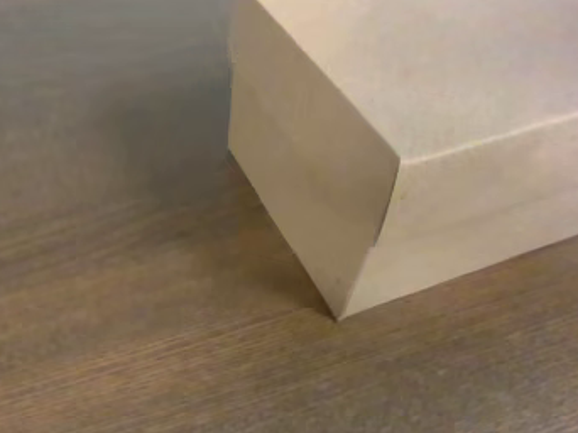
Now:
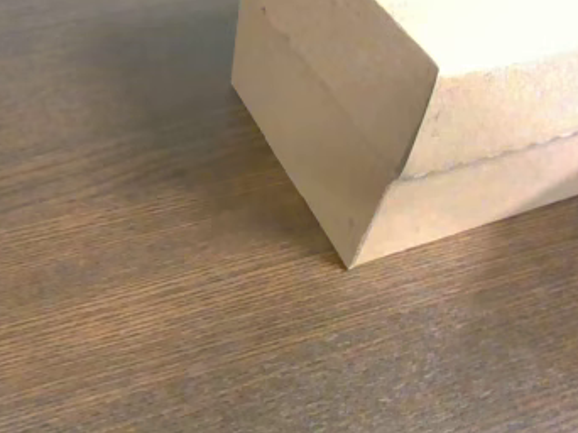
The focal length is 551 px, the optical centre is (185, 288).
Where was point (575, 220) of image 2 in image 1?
[547, 269]
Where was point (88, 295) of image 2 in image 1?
[102, 350]
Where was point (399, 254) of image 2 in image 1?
[384, 305]
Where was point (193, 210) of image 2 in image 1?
[195, 269]
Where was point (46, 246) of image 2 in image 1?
[62, 305]
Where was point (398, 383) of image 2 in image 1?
[385, 427]
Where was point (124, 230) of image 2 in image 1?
[132, 289]
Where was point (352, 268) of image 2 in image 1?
[341, 319]
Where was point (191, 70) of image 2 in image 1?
[191, 136]
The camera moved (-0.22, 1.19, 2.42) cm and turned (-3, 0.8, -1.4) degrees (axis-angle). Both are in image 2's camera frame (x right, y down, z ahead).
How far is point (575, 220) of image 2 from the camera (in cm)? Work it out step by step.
Same point in image 1: (547, 269)
Lens distortion: small
With the camera's turn undone = (547, 269) rotated by (3, -0.8, 1.4) degrees = (538, 249)
Shift in x = 538 − 575 = -37 px
Pixels from centre = 538 − 185 = 353 px
Depth = (focal length × move right − pixels from centre × move ahead) / shift = (551 × (-0.22) − 353 × 2.42) / (-37) = (-121.22 − 854.26) / (-37) = -975.48 / (-37) = 26.4 cm
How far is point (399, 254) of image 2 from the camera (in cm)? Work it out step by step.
Same point in image 1: (384, 305)
Lens distortion: small
With the camera's turn undone = (384, 305) rotated by (3, -0.8, 1.4) degrees = (375, 281)
Shift in y = 281 − 254 = 27 px
Pixels from centre = 281 − 288 = -7 px
Depth = (focal length × move down − pixels from centre × move ahead) / shift = (551 × 1.19 − (-7) × 2.42) / 27 = (655.69 − (-16.94)) / 27 = 672.63 / 27 = 24.9 cm
